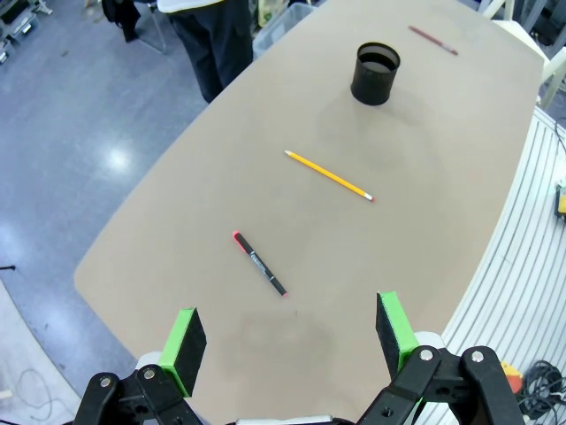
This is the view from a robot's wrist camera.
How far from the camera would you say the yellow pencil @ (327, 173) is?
approx. 56cm

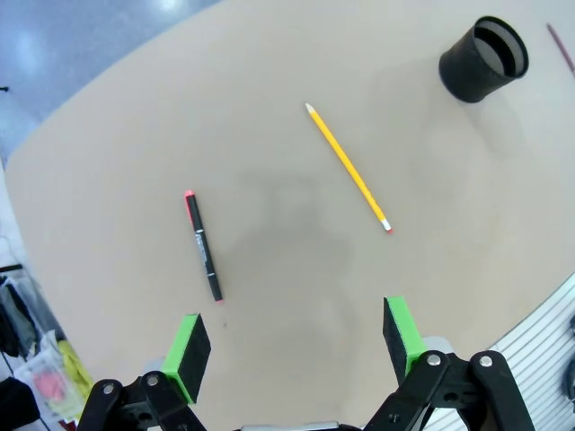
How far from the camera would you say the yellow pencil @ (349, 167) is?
approx. 37cm

